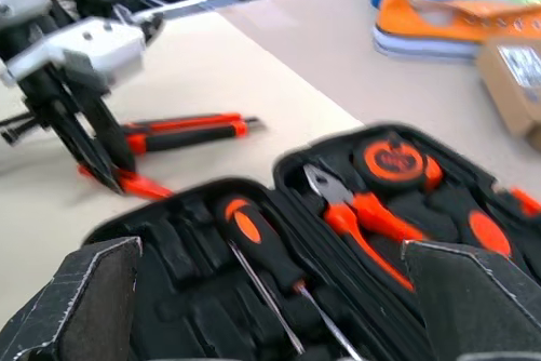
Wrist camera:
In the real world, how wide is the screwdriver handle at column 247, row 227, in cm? 2.7 centimetres, roughly.
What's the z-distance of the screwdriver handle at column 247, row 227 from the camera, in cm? Maybe 29.4 centimetres.
